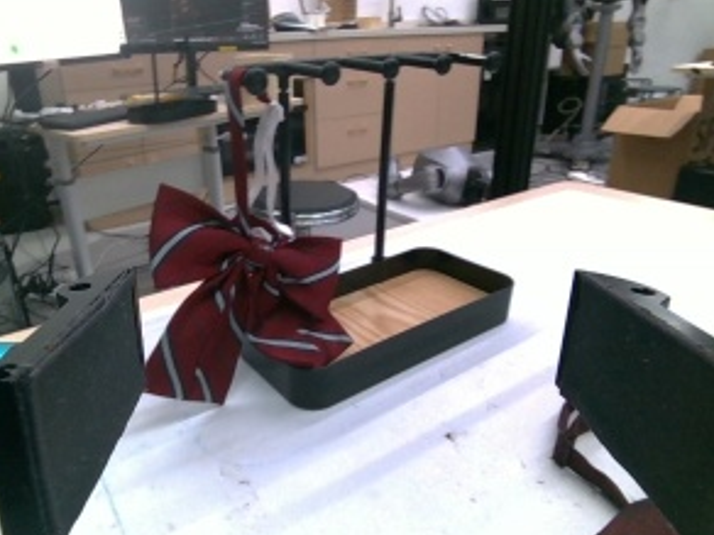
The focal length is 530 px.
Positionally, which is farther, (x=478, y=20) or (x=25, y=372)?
(x=478, y=20)

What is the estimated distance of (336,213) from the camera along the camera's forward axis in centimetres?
141.2

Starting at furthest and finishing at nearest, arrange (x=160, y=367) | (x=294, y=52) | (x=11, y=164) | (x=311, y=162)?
(x=311, y=162) → (x=294, y=52) → (x=11, y=164) → (x=160, y=367)

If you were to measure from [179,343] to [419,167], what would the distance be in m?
2.489

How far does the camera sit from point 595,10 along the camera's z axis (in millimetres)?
3258

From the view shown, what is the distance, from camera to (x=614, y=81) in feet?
11.920

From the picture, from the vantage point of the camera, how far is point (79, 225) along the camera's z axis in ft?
5.505

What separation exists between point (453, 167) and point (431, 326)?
7.600 feet

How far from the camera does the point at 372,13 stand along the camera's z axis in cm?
319.3

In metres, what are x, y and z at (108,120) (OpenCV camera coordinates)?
(-0.672, -0.398, 1.373)

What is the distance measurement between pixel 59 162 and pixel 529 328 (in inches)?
64.05

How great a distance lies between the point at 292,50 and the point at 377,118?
71.0 centimetres

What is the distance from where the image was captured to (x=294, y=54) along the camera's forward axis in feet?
8.667

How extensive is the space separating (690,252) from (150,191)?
176.2cm

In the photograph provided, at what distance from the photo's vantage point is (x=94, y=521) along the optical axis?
238mm

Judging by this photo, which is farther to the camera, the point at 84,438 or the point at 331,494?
the point at 331,494

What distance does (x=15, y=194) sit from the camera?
234.5 cm

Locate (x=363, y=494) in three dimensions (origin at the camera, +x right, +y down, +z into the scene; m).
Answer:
(0.002, 0.112, 0.262)

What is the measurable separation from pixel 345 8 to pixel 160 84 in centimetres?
117.7

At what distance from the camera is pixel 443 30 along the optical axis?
3.195 metres

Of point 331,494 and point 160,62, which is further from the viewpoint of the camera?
point 160,62

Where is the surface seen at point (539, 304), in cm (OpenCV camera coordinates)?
(14.6, 3.0, 44.8)

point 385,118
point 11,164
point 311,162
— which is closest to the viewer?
point 385,118
